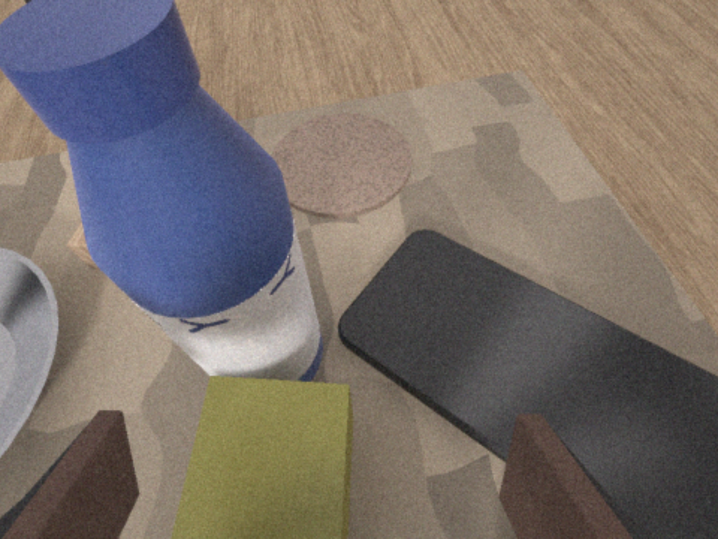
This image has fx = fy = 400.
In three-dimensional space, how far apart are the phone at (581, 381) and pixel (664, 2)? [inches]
98.5 in.
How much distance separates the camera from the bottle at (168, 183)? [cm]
7.4 cm.
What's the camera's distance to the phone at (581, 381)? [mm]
168 mm.
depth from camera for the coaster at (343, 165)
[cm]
24.2 cm.
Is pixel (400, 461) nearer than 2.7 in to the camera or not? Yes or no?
No.
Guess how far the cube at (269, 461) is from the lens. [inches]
4.6 in.
